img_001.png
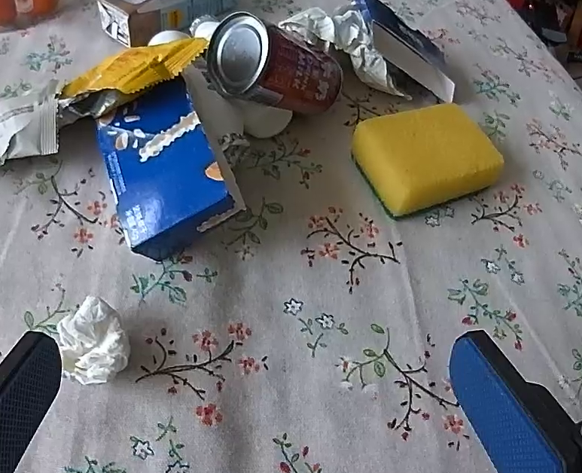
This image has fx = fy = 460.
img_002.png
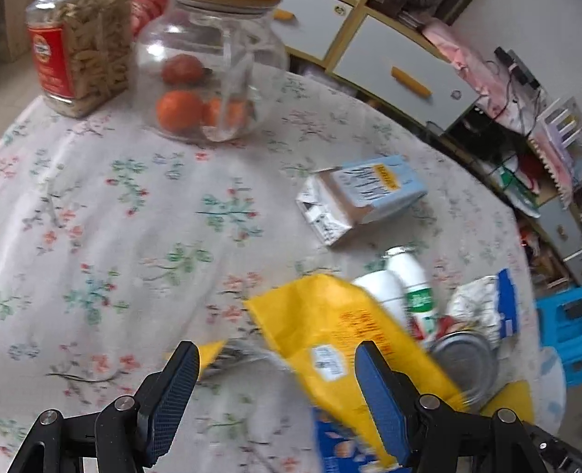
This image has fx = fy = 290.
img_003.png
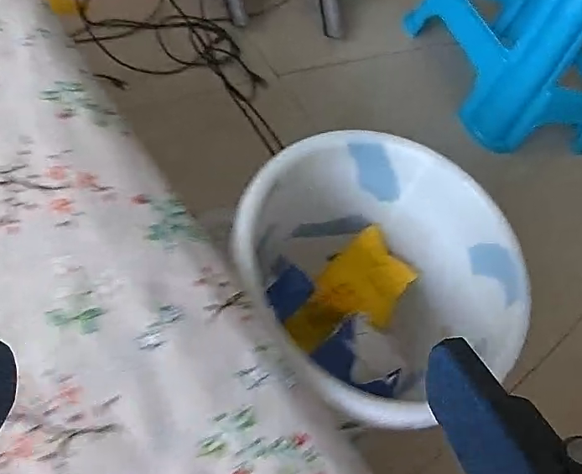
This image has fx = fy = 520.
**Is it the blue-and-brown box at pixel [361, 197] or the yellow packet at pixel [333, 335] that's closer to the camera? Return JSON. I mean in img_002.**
{"result": "yellow packet"}

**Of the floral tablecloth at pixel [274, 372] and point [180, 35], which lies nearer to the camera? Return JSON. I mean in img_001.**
{"result": "floral tablecloth at pixel [274, 372]"}

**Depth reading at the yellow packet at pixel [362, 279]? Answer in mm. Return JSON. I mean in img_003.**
{"result_mm": 362}

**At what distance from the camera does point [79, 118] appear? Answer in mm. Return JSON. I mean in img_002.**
{"result_mm": 204}

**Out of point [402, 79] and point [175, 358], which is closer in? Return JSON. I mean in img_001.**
{"result": "point [175, 358]"}

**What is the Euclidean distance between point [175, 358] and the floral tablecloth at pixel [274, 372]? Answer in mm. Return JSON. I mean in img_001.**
{"result_mm": 50}

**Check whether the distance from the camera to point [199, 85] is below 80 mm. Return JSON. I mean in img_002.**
{"result": false}

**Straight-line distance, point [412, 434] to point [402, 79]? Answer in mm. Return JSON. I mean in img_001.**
{"result_mm": 259}

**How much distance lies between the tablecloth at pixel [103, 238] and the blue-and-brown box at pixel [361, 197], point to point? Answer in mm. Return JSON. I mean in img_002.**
{"result_mm": 191}

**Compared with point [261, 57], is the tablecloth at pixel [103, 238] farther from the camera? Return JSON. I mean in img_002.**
{"result": false}

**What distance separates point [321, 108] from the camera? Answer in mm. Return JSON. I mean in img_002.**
{"result_mm": 324}

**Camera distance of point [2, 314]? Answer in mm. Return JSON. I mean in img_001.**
{"result_mm": 216}

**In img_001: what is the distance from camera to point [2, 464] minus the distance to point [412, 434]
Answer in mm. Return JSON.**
{"result_mm": -142}

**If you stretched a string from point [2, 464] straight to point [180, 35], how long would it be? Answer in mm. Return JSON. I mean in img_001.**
{"result_mm": 307}

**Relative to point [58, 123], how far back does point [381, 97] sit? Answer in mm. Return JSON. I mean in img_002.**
{"result_mm": 543}

